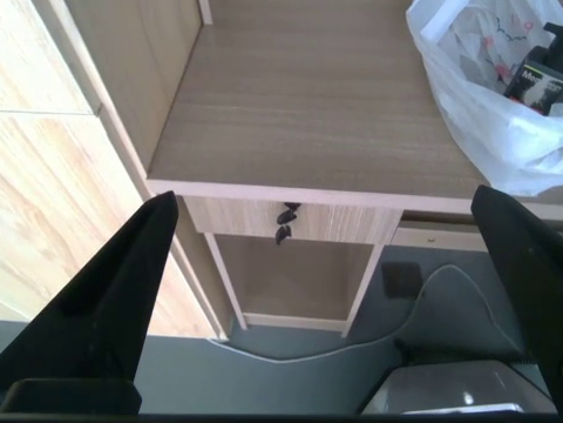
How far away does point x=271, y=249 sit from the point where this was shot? About 106.9 centimetres.
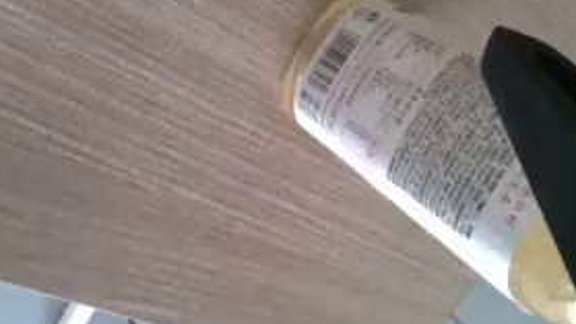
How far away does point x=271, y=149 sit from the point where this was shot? About 29.8 centimetres.
